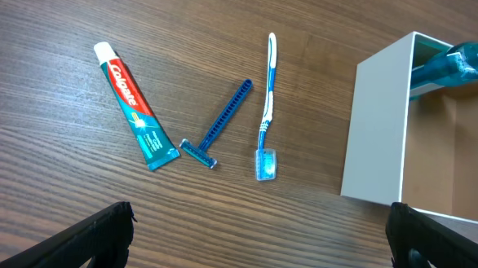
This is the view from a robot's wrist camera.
(1) If you crop this photo a little at a time from the bottom edge, which of the bottle at [465, 64] or the blue disposable razor at [198, 152] gets cut off first? Answer in JSON.
Solution: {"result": "the blue disposable razor"}
(2) Were this image turned on its side counterclockwise, would the bottle at [465, 64] be shown below or above the toothbrush at [265, 154]? Answer in JSON.
Solution: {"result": "above"}
(3) For the toothpaste tube at [160, 151] to be deleted by the crop, which half of the frame should be trimmed off, right or left? Answer in JSON.
Solution: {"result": "left"}
(4) To push the bottle at [465, 64] away from the blue disposable razor at [198, 152], which side of the bottle at [465, 64] does my hand go on, left or right, from the camera's view? Answer in JSON.
Solution: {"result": "left"}
(5) Does nudging the toothpaste tube at [160, 151] on its left side, as the camera sees it, move it farther or closer, relative to the toothbrush at [265, 154]? Answer in JSON.
Solution: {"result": "closer"}
